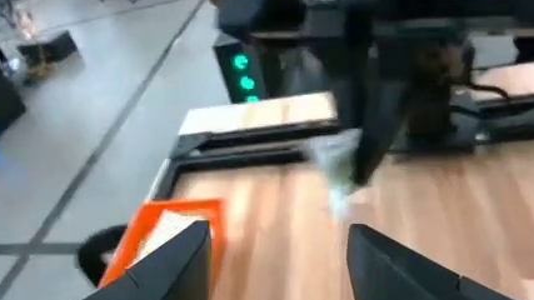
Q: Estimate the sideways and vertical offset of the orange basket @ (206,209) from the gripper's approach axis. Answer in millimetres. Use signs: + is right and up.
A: (-63, -144)
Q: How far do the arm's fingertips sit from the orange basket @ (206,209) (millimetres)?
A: 376
